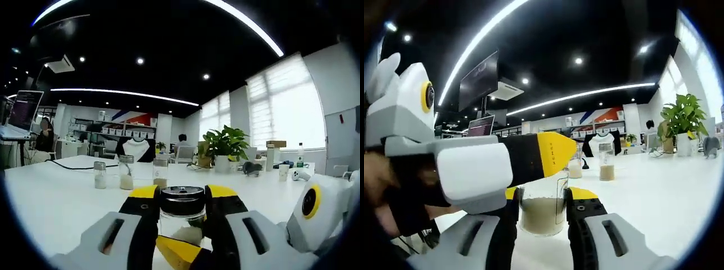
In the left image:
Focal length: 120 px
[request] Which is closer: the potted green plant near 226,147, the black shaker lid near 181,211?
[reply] The black shaker lid is closer.
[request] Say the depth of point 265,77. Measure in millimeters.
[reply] It's about 1928 millimeters away.
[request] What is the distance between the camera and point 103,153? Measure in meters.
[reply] Point 103,153 sits about 3.500 meters away.
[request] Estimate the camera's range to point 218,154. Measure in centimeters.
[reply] About 85.9 centimeters from the camera.
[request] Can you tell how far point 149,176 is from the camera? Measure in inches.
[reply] About 23.4 inches.
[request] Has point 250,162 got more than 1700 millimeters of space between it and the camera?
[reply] nope
